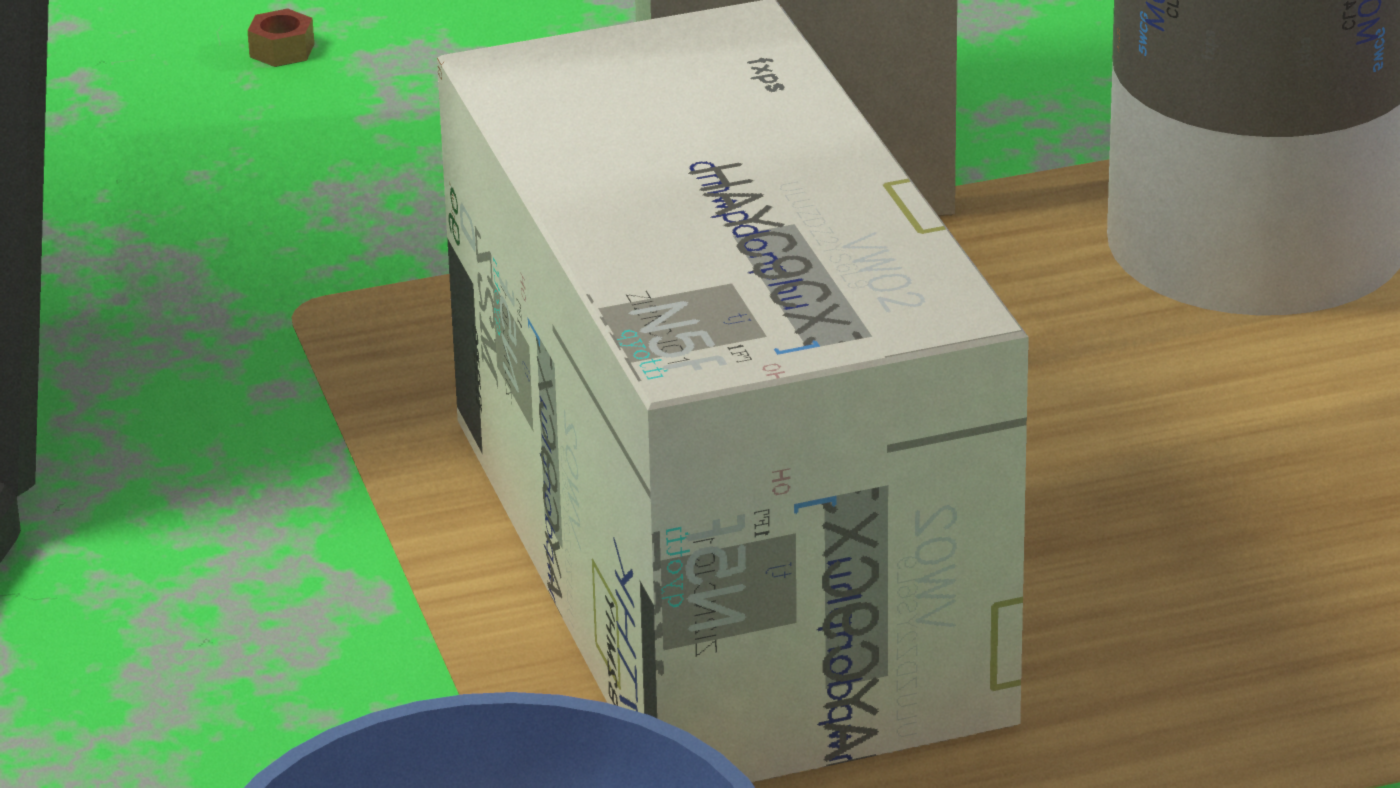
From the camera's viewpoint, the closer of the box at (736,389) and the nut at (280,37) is the box.
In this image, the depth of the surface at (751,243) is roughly 77 centimeters.
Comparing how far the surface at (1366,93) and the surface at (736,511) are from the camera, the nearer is the surface at (736,511).
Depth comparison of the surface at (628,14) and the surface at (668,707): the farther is the surface at (628,14).
